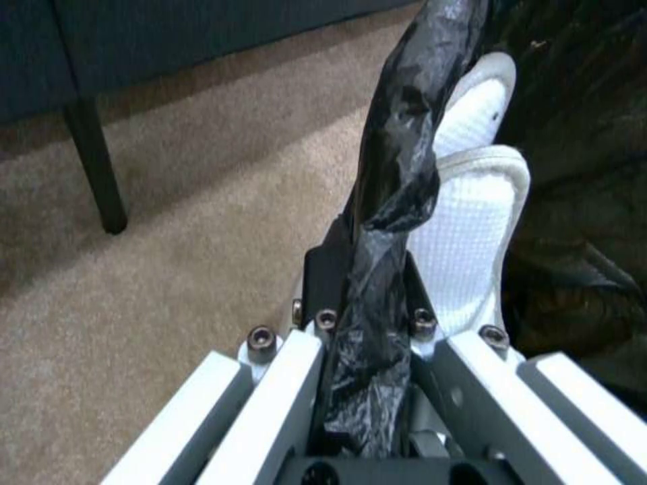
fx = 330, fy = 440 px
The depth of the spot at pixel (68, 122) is eleven inches.
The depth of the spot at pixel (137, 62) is ten inches.
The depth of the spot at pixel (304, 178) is twenty-one inches.
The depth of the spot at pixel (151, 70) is ten inches.
